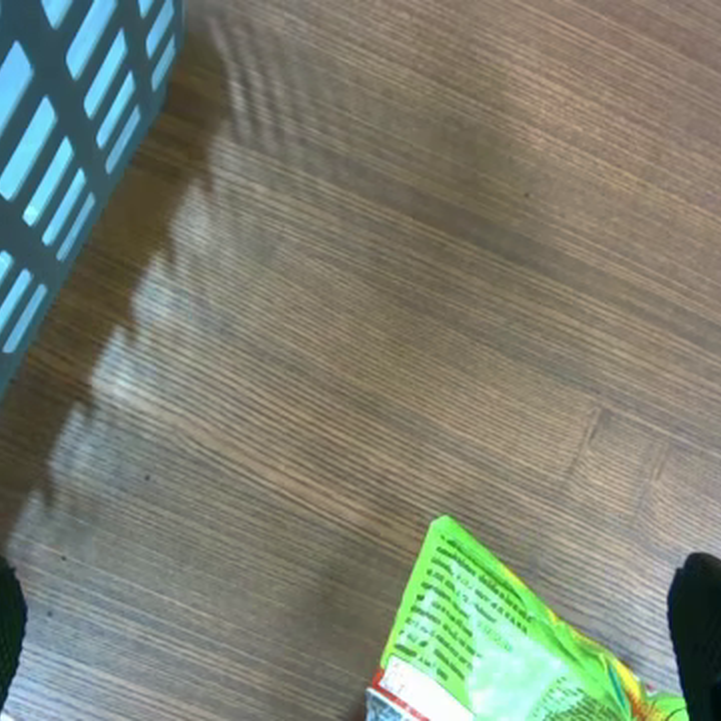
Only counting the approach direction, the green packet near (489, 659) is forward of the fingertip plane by 0.104 m.
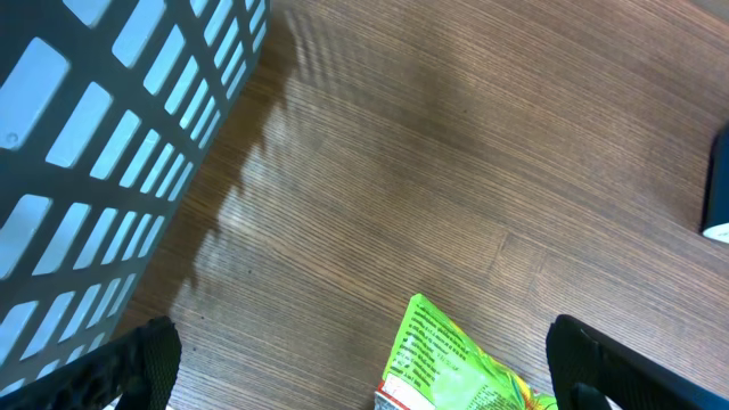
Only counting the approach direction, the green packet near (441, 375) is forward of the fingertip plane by 0.104 m.
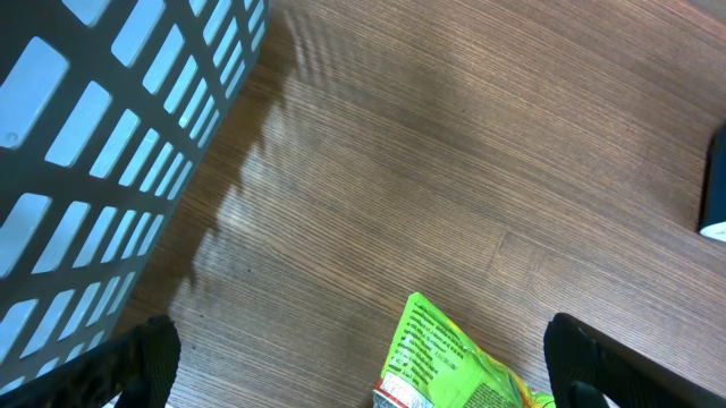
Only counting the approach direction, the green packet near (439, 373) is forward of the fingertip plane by 0.104 m.
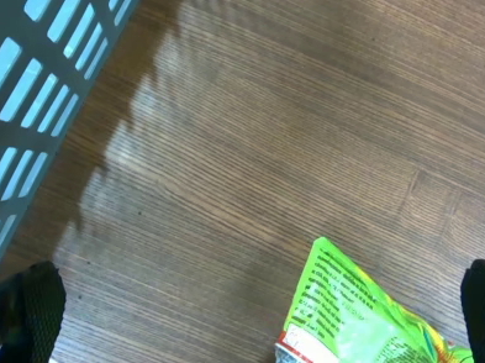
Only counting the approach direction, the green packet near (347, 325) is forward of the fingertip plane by 0.103 m.
